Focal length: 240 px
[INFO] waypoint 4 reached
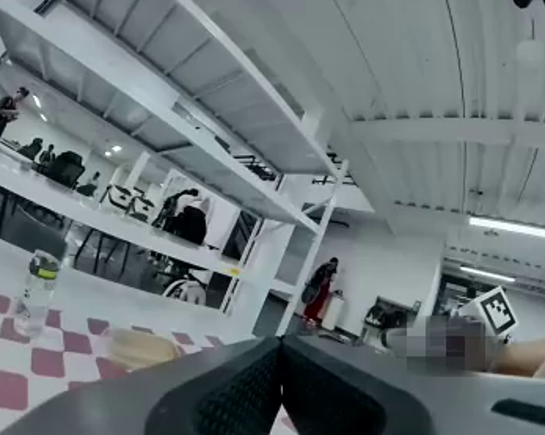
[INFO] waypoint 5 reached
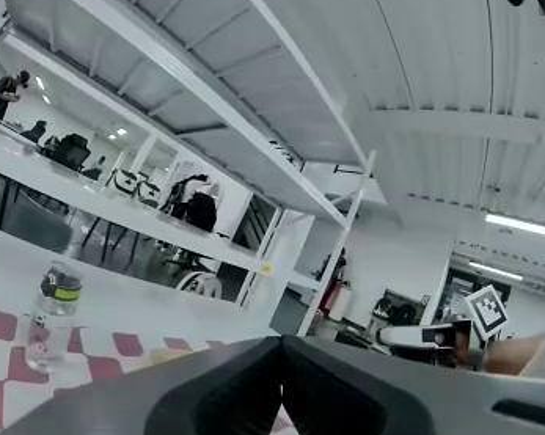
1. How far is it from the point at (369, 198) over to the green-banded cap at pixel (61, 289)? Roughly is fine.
422 cm or so.
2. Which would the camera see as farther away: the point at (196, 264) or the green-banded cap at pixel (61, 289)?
The point at (196, 264).
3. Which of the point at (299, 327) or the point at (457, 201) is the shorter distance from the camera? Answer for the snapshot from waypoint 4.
Should be the point at (457, 201).
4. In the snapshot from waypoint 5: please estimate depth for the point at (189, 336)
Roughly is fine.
Roughly 85 cm.
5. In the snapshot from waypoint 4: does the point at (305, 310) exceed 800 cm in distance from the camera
No.
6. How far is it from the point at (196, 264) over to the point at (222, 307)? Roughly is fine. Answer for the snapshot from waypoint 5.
210 cm or so.
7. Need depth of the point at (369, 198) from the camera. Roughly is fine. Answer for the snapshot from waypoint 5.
About 395 cm from the camera.
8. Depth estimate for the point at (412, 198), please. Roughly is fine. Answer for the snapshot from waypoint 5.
It's roughly 369 cm from the lens.
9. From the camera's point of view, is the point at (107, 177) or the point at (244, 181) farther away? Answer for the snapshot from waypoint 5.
The point at (107, 177), I'd say.
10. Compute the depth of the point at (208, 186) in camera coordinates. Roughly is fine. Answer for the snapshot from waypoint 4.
Close to 154 cm.
